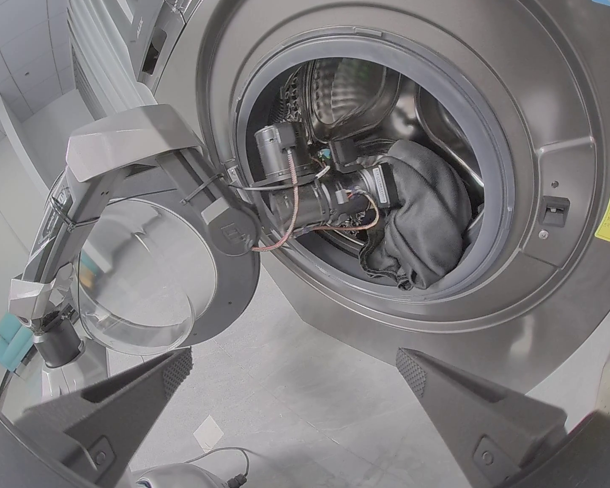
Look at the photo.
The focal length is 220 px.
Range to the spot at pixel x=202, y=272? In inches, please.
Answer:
Estimated at 15.2 inches.
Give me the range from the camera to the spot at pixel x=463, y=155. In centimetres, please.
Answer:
Approximately 35.1 centimetres.
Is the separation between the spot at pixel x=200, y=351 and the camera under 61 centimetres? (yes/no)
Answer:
no
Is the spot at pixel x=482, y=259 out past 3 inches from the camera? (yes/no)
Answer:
yes
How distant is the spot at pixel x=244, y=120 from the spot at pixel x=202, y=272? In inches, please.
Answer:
~11.1 inches
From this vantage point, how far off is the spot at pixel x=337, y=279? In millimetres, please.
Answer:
368 millimetres.
